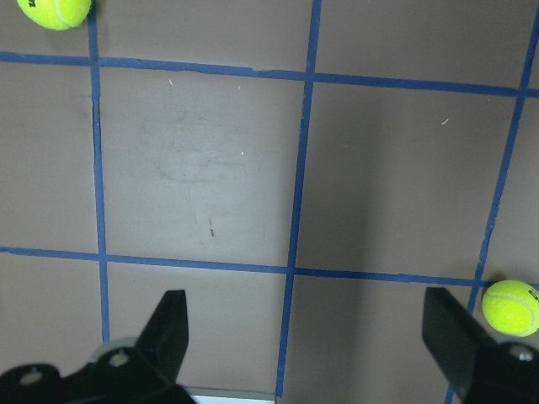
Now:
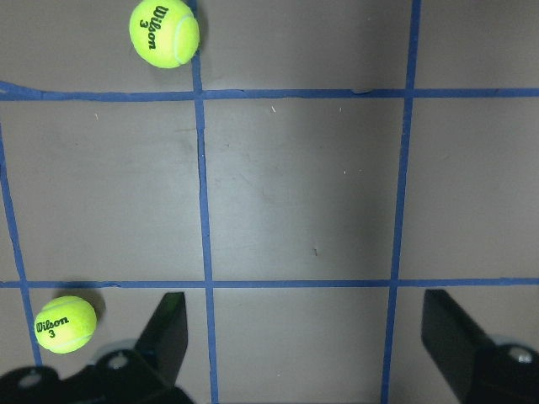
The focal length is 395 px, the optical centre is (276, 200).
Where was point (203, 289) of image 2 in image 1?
[96, 262]
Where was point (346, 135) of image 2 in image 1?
[245, 115]
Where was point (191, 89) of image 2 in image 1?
[87, 55]
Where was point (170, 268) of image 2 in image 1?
[63, 238]
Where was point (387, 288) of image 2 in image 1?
[284, 275]
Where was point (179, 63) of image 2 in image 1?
[67, 25]
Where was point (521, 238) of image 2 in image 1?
[420, 235]
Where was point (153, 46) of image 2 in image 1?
[33, 4]
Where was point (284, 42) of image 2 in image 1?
[182, 14]
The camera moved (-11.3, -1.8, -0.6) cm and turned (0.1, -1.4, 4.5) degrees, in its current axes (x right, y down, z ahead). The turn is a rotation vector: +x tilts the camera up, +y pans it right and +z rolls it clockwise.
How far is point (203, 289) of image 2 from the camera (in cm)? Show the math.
Same point in image 1: (96, 262)
Lens distortion: small
Without the rotation = (96, 262) rotated by (-0.1, 1.4, -4.5) degrees = (113, 275)
Parallax in x = 113 - 203 = -90 px
Pixels from centre = 113 - 276 = -163 px
Depth = (focal length * move right - pixels from centre * move ahead) / parallax = (395 * (-11.3) - (-163) * (-0.6)) / (-90) = (-4463.5 - 97.8) / (-90) = -4561.3 / (-90) = 50.7 cm
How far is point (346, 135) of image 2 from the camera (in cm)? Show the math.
Same point in image 1: (245, 115)
Lens distortion: small
Without the rotation = (245, 115) rotated by (-0.1, 1.4, -4.5) degrees = (248, 118)
Parallax in x = 248 - 346 = -98 px
Pixels from centre = 248 - 276 = -28 px
Depth = (focal length * move right - pixels from centre * move ahead) / parallax = (395 * (-11.3) - (-28) * (-0.6)) / (-98) = (-4463.5 - 16.8) / (-98) = -4480.3 / (-98) = 45.7 cm
